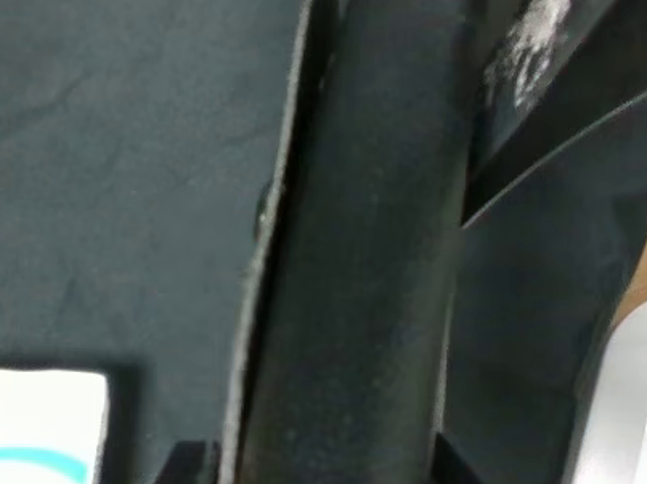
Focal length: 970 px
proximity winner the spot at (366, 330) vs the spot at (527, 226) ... The spot at (366, 330).
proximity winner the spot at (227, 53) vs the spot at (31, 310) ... The spot at (31, 310).
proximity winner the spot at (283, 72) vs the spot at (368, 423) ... The spot at (368, 423).
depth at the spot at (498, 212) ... 428 mm.
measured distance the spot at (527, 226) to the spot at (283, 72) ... 127 mm.
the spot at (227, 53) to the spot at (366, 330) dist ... 353 mm.
